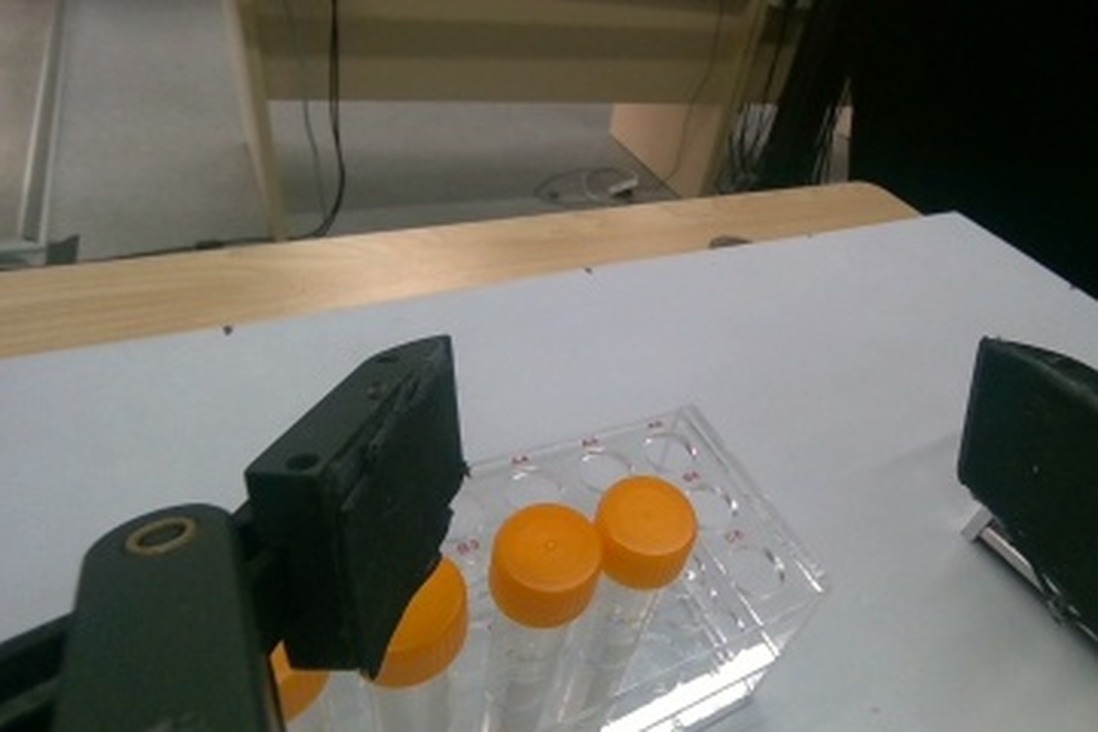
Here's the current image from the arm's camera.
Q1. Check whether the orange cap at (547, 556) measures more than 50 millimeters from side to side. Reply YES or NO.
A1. NO

